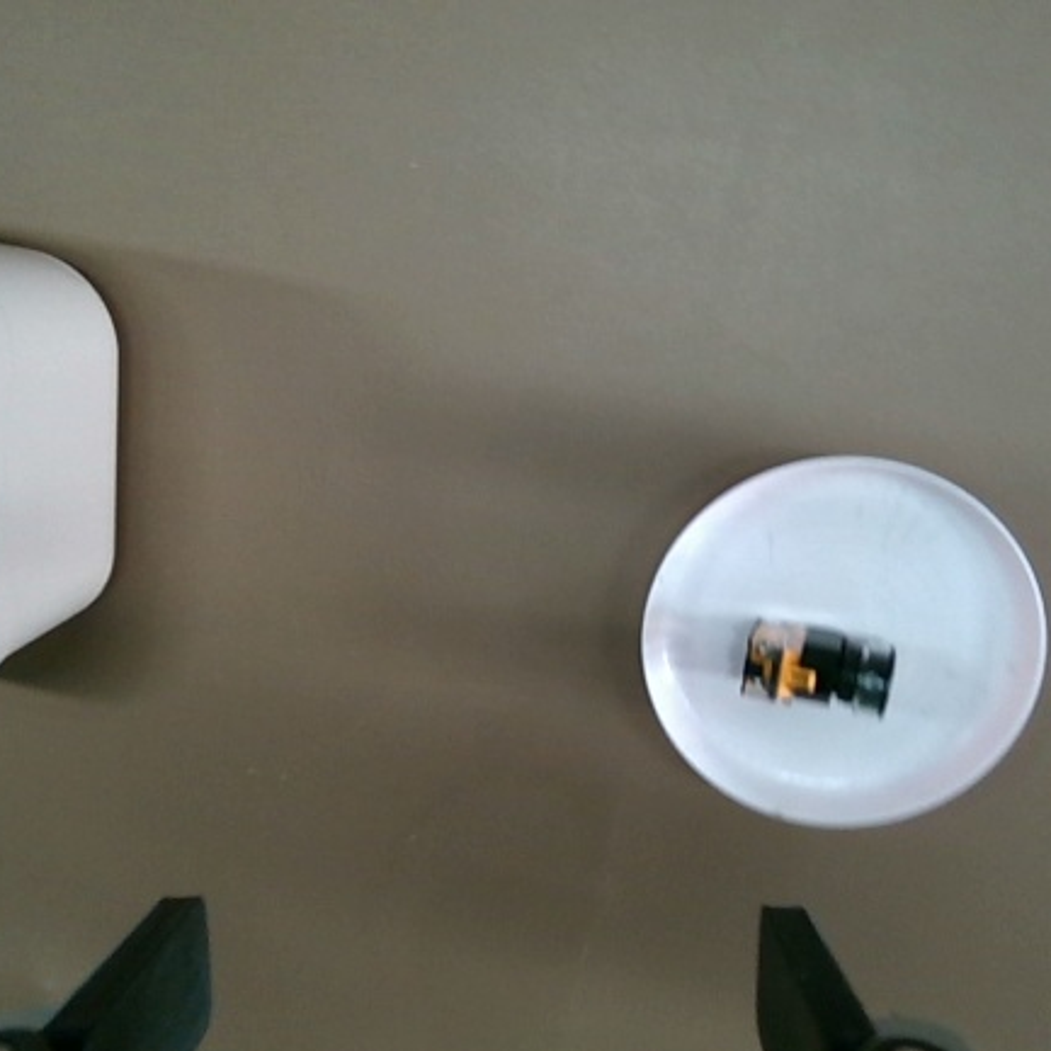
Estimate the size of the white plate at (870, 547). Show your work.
Real size: about 18.5 cm
Edges: (644, 642), (1044, 642)
Size in the image = 1044 - 644 = 400 px
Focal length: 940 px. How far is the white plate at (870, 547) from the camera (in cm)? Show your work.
Distance from the camera = focal length * real size / size in the image = 940 * 18.5 / 400 = 43.5 cm
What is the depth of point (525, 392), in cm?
46.0
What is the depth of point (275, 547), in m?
0.51
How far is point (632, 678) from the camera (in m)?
0.49
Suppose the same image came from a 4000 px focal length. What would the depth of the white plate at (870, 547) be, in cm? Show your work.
Distance from the camera = focal length * real size / size in the image = 4000 * 18.5 / 400 = 185.0 cm
